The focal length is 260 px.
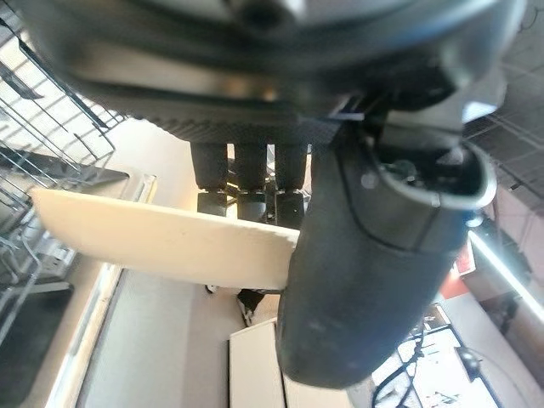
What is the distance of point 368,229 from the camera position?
5.5 cm

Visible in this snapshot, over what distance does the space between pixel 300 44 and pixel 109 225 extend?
87 millimetres

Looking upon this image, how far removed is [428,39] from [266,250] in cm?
7.2

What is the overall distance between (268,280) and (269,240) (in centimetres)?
1.8

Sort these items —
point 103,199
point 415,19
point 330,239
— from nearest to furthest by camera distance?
1. point 415,19
2. point 330,239
3. point 103,199

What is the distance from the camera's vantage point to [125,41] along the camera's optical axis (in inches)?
1.66

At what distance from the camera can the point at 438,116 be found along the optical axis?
0.049 meters

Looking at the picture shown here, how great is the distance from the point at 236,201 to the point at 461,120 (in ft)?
0.354

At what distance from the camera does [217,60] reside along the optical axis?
0.146 feet

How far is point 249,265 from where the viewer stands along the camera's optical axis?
97 millimetres

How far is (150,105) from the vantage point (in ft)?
0.177

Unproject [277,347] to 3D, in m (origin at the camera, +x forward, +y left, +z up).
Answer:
(0.098, 0.002, -0.049)

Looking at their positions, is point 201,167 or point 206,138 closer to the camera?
point 206,138

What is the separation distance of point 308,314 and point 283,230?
2.9cm

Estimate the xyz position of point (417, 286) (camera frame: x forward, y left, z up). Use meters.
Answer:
(0.061, -0.031, -0.016)

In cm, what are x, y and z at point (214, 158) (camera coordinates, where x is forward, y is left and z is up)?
(10.8, 2.9, 2.4)

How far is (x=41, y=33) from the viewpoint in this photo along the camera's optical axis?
0.043 metres

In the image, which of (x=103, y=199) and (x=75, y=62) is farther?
(x=103, y=199)

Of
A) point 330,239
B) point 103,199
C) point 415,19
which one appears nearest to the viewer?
point 415,19

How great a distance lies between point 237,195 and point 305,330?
3.16 inches

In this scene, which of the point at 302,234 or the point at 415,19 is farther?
the point at 302,234

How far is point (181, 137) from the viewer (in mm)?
79

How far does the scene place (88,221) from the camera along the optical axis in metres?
0.093
